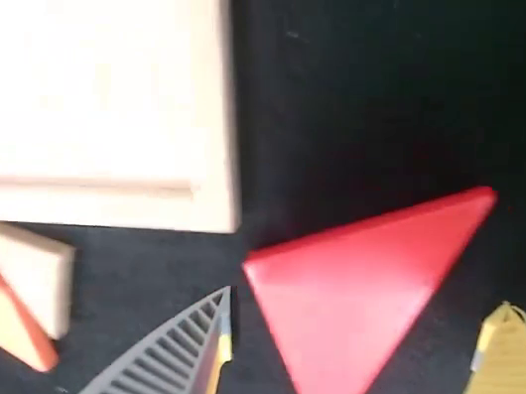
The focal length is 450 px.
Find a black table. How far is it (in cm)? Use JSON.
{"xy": [399, 99], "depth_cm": 11.2}
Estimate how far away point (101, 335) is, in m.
0.17
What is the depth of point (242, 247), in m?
0.14
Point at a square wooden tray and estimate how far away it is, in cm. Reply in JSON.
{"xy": [212, 149], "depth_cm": 12.1}
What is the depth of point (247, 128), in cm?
12.4
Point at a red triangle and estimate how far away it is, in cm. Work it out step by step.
Pixel: (369, 262)
Opposite edges: (296, 239), (414, 321)
Size in the image = sqrt((414 - 296)^2 + (321 - 239)^2) = 144 px
Physical size: about 4.1 cm
Depth = focal length * physical size / size in the image = 450 * 4.1 / 144 = 12.8 cm
